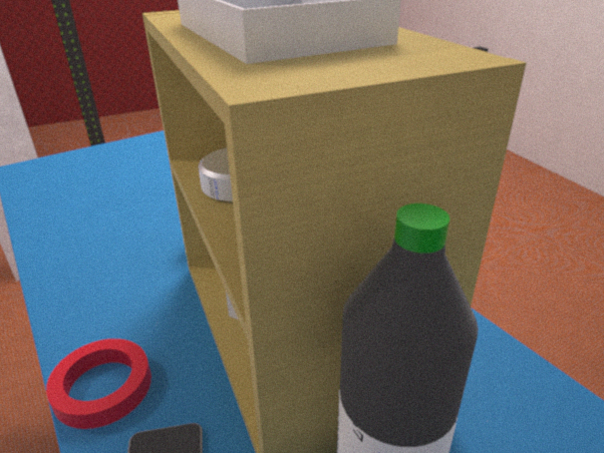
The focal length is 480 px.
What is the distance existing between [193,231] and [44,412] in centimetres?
111.3

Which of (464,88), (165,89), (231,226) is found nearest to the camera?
(464,88)

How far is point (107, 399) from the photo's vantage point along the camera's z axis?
20.34 inches

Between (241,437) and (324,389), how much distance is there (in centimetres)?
14.2

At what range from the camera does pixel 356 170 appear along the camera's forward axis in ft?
1.035

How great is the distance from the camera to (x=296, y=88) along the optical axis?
0.938 feet

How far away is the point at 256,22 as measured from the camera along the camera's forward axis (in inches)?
13.02

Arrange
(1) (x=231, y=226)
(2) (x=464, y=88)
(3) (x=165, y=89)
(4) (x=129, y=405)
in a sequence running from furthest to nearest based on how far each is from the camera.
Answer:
(3) (x=165, y=89) → (4) (x=129, y=405) → (1) (x=231, y=226) → (2) (x=464, y=88)

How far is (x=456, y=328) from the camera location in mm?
287

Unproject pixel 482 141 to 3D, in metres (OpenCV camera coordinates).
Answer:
(0.131, -0.062, 0.347)

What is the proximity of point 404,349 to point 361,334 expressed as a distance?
0.028 meters

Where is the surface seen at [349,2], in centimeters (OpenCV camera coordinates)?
(3.5, -16.5, 35.3)

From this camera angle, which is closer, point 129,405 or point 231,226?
point 231,226

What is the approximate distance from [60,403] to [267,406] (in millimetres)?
262

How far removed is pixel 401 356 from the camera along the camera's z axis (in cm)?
28.3

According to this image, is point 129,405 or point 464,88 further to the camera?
point 129,405

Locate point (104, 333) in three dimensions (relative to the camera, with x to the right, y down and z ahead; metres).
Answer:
(-0.265, 0.143, 0.635)

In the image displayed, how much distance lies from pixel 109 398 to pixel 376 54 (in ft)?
1.452

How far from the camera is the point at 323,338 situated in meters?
0.385

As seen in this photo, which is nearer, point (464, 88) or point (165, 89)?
point (464, 88)

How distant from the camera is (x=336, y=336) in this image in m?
0.390

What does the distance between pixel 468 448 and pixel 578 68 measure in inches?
102.07

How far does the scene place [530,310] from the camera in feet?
5.871
